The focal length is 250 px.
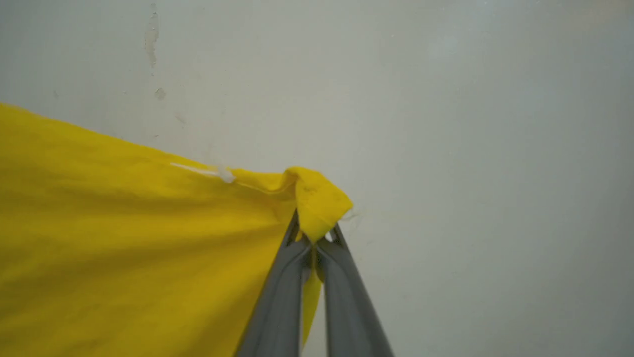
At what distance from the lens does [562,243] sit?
302 millimetres

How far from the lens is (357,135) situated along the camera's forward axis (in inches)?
13.13

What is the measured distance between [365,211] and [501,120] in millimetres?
207

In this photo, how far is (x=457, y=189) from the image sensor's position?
0.319m

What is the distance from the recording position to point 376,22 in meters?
0.337

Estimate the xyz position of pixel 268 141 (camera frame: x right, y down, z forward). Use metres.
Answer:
(-0.068, -0.052, 0.348)

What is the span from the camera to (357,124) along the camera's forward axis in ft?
1.093

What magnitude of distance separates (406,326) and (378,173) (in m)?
0.221

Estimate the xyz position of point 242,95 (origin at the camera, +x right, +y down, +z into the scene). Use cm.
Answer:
(-10.3, -11.4, 35.1)

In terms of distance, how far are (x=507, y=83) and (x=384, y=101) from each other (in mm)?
156

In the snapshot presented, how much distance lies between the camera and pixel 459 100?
323mm

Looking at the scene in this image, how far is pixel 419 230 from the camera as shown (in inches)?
12.86

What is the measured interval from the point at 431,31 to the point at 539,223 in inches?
11.20

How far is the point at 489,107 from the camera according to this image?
318mm

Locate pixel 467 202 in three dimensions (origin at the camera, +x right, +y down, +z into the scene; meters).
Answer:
(0.197, 0.032, 0.318)

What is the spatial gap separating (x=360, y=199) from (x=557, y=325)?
0.320 meters

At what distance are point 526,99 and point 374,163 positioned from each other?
207 millimetres

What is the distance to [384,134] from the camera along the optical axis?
33.0 centimetres
